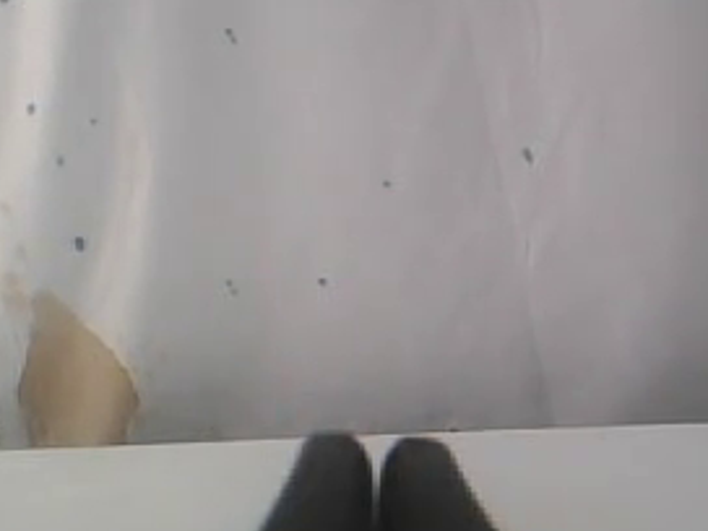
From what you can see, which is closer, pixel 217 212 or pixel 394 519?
pixel 394 519

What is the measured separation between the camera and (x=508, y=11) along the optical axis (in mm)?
805

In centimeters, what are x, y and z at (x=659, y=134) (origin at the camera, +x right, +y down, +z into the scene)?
(19.3, -8.3, 80.6)

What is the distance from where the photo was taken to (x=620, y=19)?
78.9 cm

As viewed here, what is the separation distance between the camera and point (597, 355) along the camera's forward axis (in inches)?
34.03

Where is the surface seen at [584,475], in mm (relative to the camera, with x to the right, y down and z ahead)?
(135, 123, 759)

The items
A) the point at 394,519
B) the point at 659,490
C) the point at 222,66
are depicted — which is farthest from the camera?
the point at 222,66

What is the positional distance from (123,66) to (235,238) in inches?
5.61

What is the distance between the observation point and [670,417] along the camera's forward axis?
2.837 ft

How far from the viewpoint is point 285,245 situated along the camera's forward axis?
89.9cm

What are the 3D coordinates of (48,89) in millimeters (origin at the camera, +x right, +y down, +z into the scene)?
(-217, -125, 906)

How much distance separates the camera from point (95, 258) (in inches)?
37.11

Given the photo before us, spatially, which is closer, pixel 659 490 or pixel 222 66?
pixel 659 490

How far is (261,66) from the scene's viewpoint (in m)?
0.859

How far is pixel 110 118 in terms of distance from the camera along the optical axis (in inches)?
35.45

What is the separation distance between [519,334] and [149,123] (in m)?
0.295

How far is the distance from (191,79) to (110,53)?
61 mm

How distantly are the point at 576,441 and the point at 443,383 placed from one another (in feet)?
0.407

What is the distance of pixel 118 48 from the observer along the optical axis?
34.67 inches

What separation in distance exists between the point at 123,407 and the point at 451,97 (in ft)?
1.164

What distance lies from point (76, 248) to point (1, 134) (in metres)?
0.099

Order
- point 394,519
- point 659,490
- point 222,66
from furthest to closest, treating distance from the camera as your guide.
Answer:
point 222,66 → point 659,490 → point 394,519

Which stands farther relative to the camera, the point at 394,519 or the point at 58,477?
the point at 58,477
